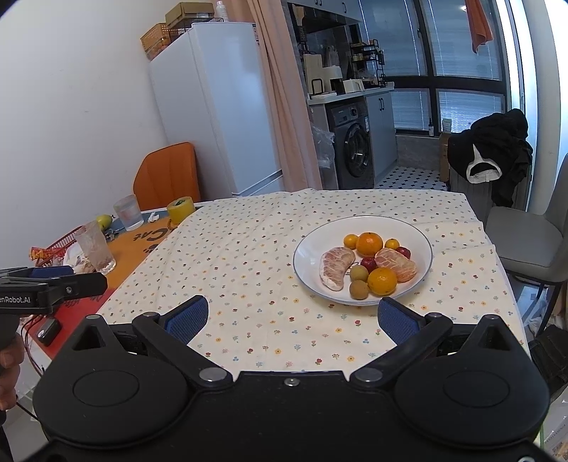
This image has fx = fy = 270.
If the white plate at (422, 245) were dragged vertically to the bottom of the photo, would the bottom-right quarter contain it? yes
If the robot kept only the left half of the image, would the peeled citrus still be visible? no
